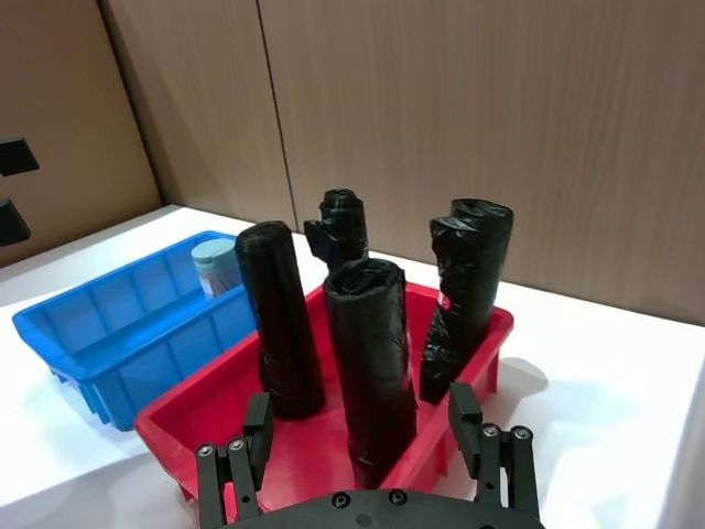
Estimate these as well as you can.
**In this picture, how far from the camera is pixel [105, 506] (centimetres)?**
31.4

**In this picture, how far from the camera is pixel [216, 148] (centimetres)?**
76.7

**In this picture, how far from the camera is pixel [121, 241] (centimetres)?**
78.0

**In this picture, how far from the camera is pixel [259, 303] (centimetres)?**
31.1

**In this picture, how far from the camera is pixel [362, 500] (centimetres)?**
10.3

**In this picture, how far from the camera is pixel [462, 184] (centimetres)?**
50.8

